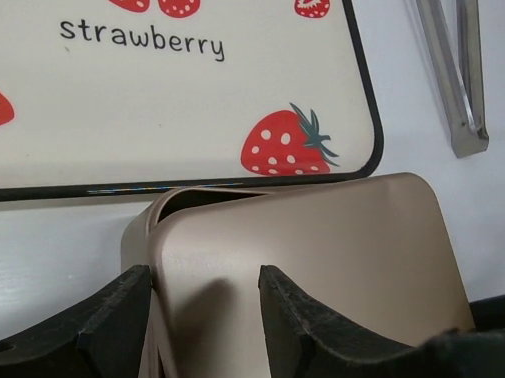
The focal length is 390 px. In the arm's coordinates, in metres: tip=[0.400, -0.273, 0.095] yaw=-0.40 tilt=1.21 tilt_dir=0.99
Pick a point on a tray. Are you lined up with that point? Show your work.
Tray: pixel (55, 89)
Going straight down, the gripper lands at: (199, 274)
Gap right in the picture: about -0.061 m
Gap up in the picture: about 0.109 m
Picture right, in the arm's axes = (cos(yaw), sin(yaw)) = (cos(-0.40), sin(-0.40)) = (0.921, -0.389)
Picture up, in the arm's axes = (-sin(yaw), cos(yaw)) = (0.389, 0.921)
Move = gap right * picture right + gap up * picture up = -0.061 * (0.921, -0.389) + 0.109 * (0.389, 0.921) = (-0.014, 0.124) m
Goal = tip + move = (0.400, -0.273) + (-0.014, 0.124) = (0.386, -0.149) m
Length of the move = sqrt((-0.014)^2 + 0.124^2) = 0.125 m
Lined up (within 0.02 m)? 0.125 >= 0.02, so no
